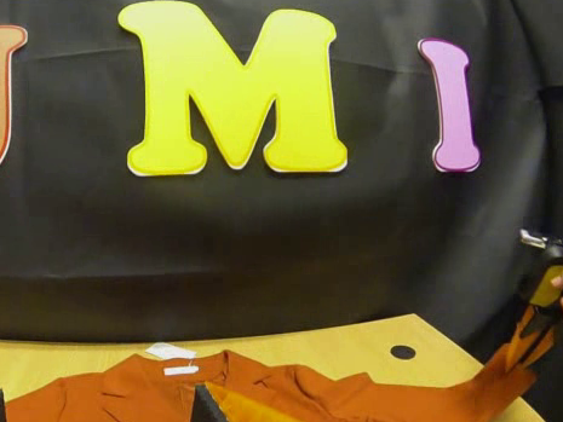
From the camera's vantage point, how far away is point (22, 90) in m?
0.443

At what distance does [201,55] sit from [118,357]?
1.892 ft

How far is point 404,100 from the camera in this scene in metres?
0.702

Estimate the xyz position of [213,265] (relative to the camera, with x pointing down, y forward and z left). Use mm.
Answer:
(97, 600, 106)

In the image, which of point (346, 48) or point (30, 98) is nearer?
point (30, 98)

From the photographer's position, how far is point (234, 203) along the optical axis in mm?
578

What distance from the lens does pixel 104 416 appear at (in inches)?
16.02

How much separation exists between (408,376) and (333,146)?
1.507 feet

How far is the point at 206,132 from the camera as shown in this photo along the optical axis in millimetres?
545

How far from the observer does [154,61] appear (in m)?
0.506

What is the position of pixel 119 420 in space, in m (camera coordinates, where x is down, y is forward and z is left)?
(0.313, 0.404, 0.183)

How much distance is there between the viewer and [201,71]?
21.02 inches

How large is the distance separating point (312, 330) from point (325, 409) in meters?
0.263

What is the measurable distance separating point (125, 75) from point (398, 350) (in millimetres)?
725

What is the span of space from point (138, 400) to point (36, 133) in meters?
0.465

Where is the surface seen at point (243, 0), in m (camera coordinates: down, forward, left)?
(-0.387, 0.557, 0.020)

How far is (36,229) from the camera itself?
18.87 inches

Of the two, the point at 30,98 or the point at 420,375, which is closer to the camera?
the point at 30,98

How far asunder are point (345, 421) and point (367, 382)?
124mm

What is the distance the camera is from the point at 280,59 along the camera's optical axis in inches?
22.93
